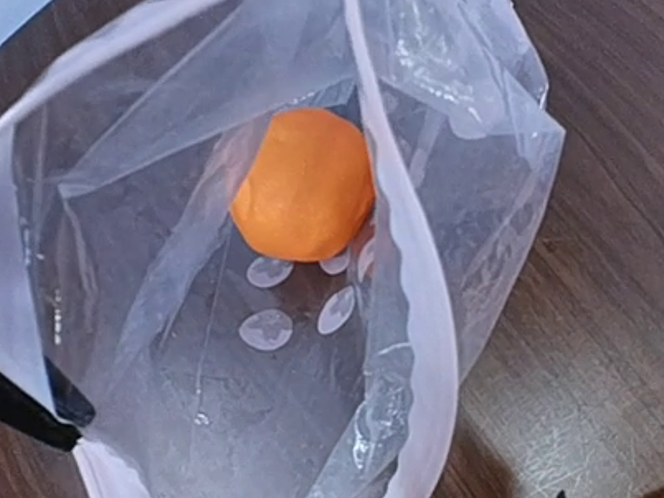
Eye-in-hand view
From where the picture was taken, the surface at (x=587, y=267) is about 29cm away.
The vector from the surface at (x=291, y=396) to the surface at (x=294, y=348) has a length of 3cm.
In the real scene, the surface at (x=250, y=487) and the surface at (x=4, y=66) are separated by 48cm, point to point.
